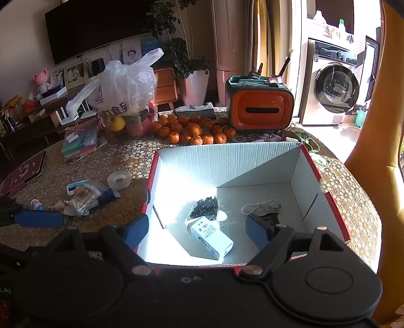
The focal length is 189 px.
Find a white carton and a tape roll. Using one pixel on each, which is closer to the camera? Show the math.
White carton: at (212, 238), depth ≈ 27.7 cm
Tape roll: at (119, 179), depth ≈ 43.1 cm
Depths: 27.7 < 43.1
Closer: white carton
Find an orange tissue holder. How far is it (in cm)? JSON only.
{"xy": [260, 109], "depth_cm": 47.5}
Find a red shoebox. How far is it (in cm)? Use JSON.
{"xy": [151, 181], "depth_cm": 27.8}
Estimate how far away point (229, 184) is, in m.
0.385
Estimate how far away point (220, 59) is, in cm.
139.7
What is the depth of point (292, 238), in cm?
7.9
